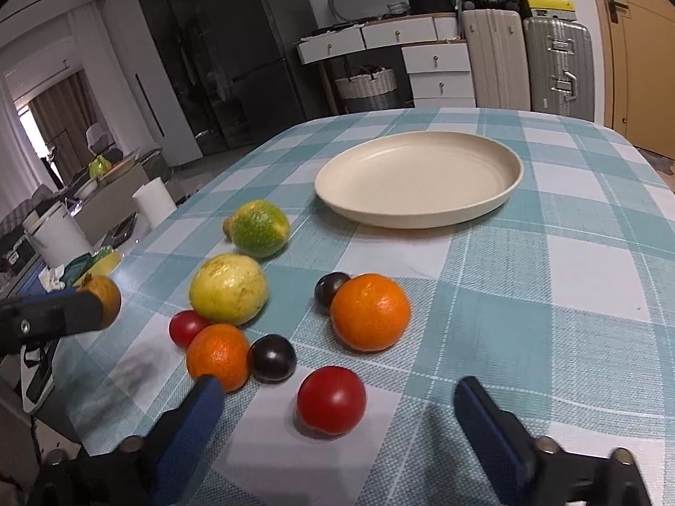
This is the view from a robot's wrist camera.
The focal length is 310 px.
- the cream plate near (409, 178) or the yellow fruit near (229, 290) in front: the yellow fruit
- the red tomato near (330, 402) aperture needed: 3.3 centimeters
